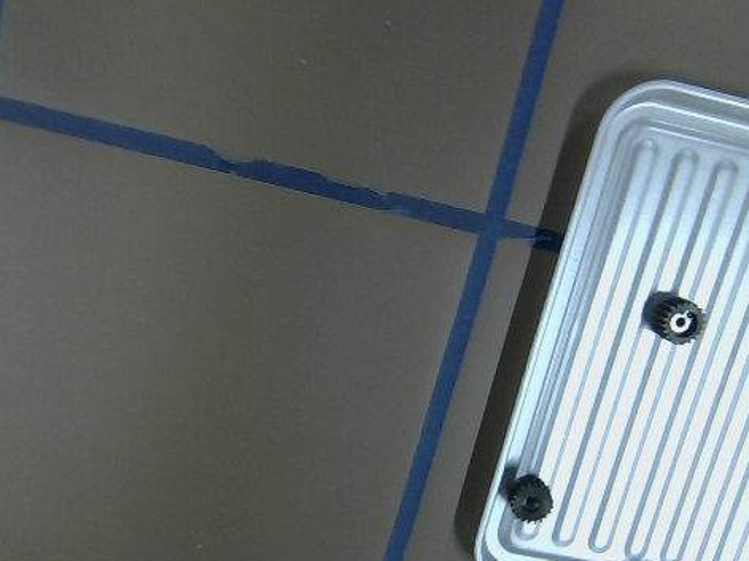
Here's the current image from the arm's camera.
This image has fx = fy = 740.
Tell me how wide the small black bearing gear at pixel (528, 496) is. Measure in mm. approx. 21 millimeters
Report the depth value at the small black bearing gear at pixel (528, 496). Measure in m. approx. 0.362 meters
